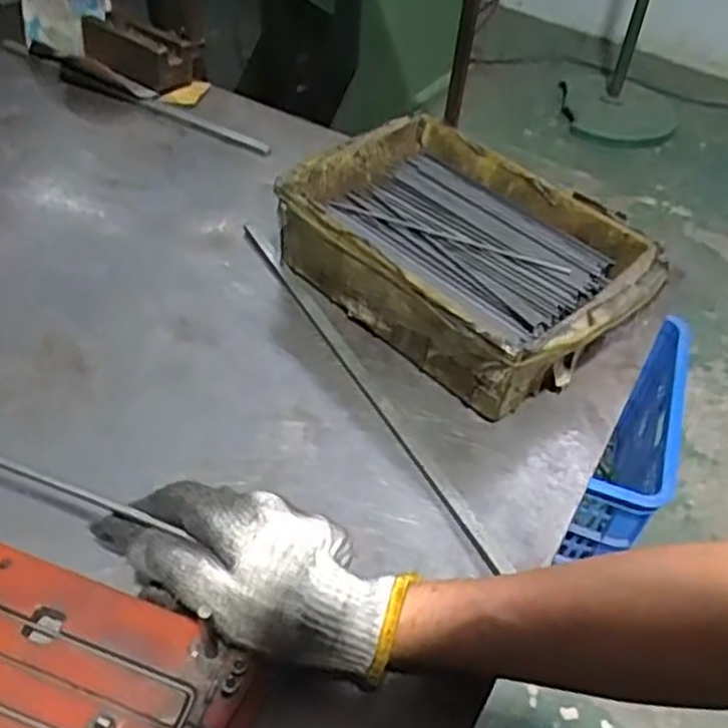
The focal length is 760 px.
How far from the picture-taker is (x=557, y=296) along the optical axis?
541 millimetres

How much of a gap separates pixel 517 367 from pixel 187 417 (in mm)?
214

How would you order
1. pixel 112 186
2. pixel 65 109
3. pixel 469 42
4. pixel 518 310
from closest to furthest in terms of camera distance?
pixel 518 310, pixel 112 186, pixel 65 109, pixel 469 42

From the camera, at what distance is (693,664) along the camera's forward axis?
34.2cm

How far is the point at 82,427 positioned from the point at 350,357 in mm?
185

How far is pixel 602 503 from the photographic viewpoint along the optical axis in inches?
39.95

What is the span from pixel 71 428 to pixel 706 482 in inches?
46.81

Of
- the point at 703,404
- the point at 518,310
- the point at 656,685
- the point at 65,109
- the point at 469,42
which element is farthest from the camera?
the point at 469,42

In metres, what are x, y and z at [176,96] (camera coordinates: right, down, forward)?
(-0.194, -0.277, 0.782)

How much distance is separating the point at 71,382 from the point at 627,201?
1.744m

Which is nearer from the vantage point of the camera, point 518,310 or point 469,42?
point 518,310

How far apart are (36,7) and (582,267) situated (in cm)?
67.3

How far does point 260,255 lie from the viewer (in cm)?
61.5

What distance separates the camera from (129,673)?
1.227ft

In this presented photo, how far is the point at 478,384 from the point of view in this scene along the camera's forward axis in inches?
19.65

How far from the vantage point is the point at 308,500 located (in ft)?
1.529

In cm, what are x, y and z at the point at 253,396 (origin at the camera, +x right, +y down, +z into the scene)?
(-7.5, 2.2, 50.8)

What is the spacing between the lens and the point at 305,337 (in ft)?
1.814

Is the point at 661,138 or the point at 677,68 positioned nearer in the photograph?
the point at 661,138

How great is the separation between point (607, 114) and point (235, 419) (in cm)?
209.9

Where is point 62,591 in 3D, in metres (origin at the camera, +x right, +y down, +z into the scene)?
(-0.158, 0.119, 0.395)

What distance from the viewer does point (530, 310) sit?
0.534 meters

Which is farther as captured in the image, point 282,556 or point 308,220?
point 308,220
